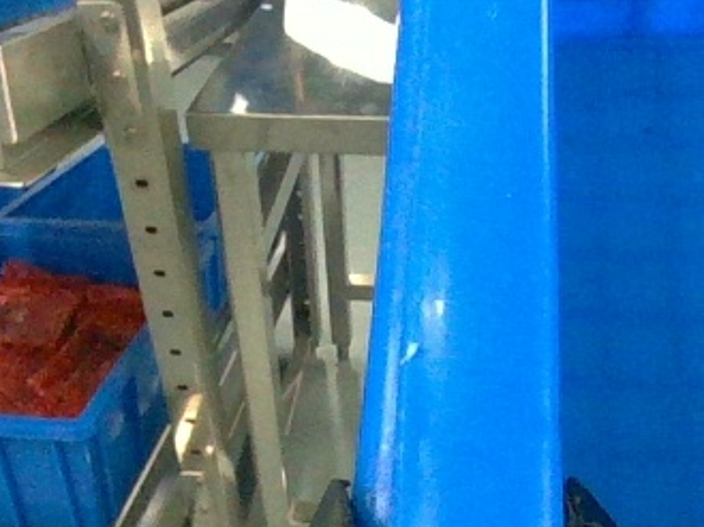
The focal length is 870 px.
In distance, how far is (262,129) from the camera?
0.847 m

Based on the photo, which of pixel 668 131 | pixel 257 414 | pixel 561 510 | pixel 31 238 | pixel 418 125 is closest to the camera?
pixel 561 510

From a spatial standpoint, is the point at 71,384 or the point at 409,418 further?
the point at 71,384

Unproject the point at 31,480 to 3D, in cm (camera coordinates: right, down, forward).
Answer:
(-33.9, 23.0, 91.3)

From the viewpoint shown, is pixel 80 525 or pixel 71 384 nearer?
pixel 80 525

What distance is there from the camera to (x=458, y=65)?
98mm

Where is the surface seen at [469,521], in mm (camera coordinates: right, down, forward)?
(10, 22, 73)

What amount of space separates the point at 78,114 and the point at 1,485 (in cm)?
42.1

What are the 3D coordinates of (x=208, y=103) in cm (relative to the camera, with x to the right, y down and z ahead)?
(-14.1, -15.7, 87.4)

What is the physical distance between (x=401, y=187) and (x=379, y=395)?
23 millimetres

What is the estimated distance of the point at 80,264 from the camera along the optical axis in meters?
1.299

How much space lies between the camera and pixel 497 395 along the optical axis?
79 millimetres

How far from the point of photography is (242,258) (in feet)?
3.111

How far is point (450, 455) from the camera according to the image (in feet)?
0.252

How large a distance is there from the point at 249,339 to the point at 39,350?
1.114 feet

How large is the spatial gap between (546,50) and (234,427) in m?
0.998

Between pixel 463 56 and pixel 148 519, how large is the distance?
0.943 m

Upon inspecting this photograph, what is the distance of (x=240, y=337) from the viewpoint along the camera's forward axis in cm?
100.3

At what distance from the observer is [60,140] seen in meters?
0.730

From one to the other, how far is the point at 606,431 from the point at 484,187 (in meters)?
0.159

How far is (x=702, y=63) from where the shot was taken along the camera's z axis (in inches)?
11.22

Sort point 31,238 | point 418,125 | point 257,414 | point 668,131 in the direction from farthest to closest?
point 31,238
point 257,414
point 668,131
point 418,125
